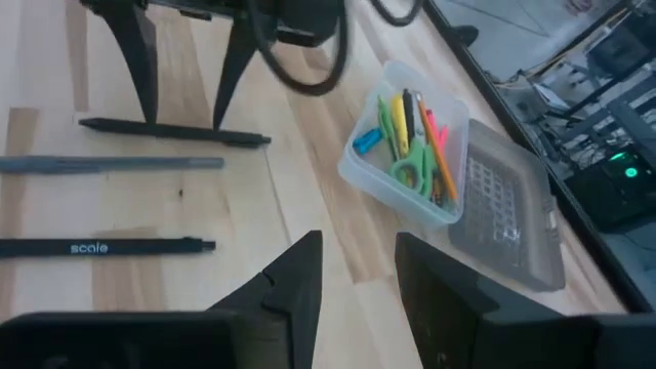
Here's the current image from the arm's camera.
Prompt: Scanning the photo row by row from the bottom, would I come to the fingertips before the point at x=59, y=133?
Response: Yes.

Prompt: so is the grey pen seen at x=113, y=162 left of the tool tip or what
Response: yes

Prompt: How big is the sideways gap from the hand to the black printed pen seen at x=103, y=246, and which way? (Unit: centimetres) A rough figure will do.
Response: Just about 15 centimetres to the left.

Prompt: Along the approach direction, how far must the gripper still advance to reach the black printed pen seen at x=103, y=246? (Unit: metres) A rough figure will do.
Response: I'd say 0.08 metres.

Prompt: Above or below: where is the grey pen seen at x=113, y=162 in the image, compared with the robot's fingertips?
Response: The grey pen seen at x=113, y=162 appears above the robot's fingertips in the image.

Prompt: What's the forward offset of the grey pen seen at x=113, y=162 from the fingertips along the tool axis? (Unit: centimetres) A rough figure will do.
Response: Roughly 13 centimetres ahead of the tips.

